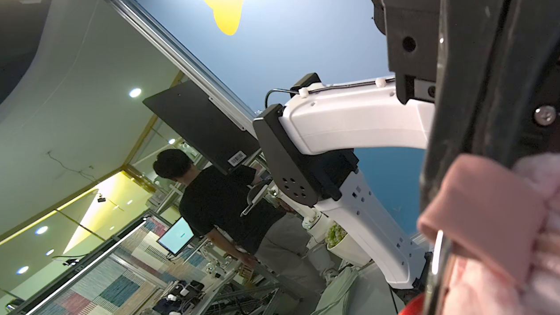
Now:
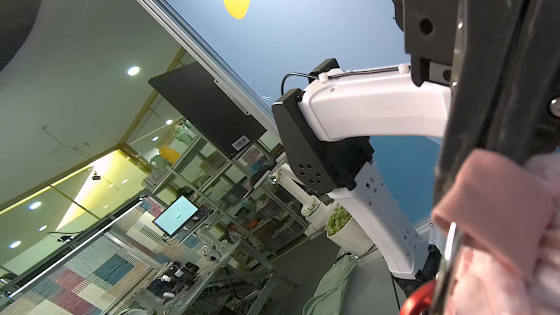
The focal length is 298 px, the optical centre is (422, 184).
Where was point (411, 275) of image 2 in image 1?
[408, 284]
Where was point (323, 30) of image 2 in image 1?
[314, 42]
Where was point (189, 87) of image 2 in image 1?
[184, 106]
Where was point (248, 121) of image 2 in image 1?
[244, 136]
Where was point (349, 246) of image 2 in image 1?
[350, 258]
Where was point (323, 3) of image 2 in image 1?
[313, 16]
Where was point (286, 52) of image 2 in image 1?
[279, 67]
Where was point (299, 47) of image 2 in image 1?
[291, 61]
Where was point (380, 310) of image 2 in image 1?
out of view
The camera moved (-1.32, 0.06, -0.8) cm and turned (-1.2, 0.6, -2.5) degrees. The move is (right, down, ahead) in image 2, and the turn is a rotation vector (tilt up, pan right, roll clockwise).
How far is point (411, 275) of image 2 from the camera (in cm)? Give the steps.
Same point in image 1: (408, 284)
Lens distortion: small, but non-square pixels can throw off triangulation
Estimated depth ≈ 50.6 cm
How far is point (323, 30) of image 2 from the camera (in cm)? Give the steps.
Same point in image 1: (314, 42)
Lens distortion: small, but non-square pixels can throw off triangulation
Estimated depth ≈ 69.4 cm
